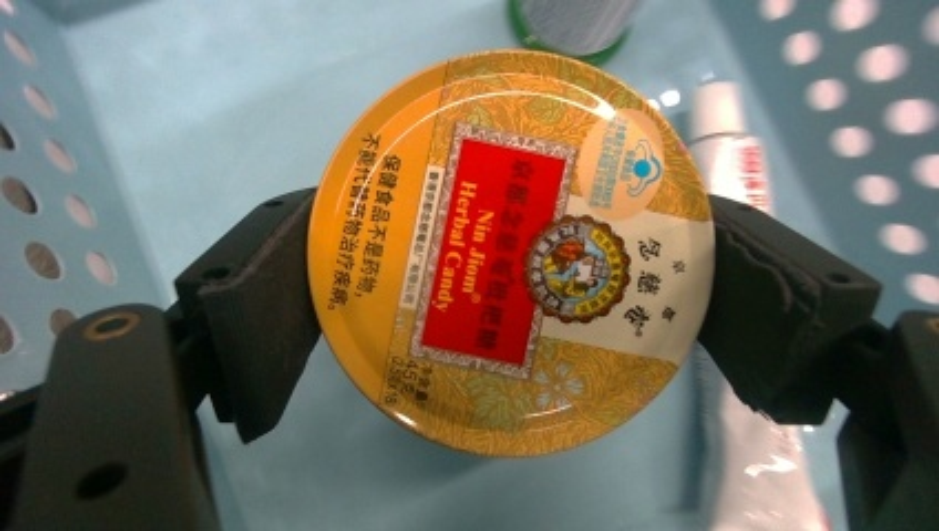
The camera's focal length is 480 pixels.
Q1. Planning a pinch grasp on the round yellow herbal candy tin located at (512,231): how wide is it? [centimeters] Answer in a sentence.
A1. For the round yellow herbal candy tin located at (512,231), the width is 6.3 cm.

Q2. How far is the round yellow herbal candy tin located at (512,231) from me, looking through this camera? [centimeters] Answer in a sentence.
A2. In camera coordinates, the round yellow herbal candy tin located at (512,231) has a depth of 7.4 cm.

